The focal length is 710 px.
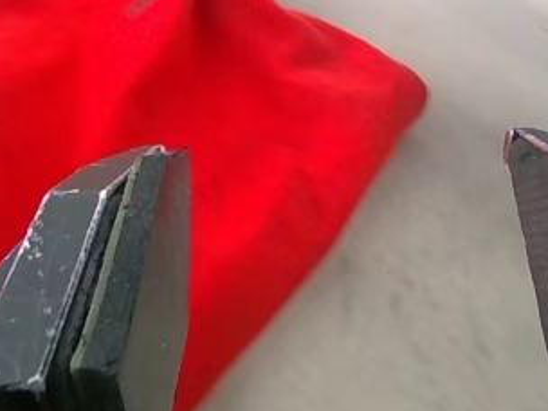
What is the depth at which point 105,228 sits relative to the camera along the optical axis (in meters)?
0.07

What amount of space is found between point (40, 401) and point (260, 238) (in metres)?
0.15

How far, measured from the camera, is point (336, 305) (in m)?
0.20

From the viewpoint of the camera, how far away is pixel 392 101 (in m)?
0.26

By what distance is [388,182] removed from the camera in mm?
242

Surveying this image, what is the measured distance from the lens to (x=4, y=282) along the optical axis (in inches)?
2.52

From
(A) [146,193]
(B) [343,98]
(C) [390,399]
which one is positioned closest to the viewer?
(A) [146,193]

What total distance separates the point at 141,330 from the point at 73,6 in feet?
0.61

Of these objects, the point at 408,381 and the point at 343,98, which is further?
the point at 343,98

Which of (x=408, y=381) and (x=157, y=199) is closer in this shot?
(x=157, y=199)

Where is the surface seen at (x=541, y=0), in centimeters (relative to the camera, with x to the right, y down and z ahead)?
(15.2, -11.6, 39.3)

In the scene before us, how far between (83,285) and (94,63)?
161 millimetres

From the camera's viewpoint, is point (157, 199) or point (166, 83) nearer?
point (157, 199)

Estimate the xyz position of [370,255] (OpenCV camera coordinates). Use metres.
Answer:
(0.029, 0.015, 0.219)

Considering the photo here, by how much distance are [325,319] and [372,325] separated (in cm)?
1.4

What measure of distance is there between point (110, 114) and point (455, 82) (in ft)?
0.53

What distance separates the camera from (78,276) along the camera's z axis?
64mm

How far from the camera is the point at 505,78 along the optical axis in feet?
1.05

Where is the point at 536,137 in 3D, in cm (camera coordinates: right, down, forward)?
(3.2, -0.8, 8.6)

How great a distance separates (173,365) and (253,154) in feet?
0.48

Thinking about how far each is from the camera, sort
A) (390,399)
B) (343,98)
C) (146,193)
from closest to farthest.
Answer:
(146,193)
(390,399)
(343,98)

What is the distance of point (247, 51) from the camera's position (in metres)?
0.24

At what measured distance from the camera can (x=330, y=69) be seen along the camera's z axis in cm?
25.7
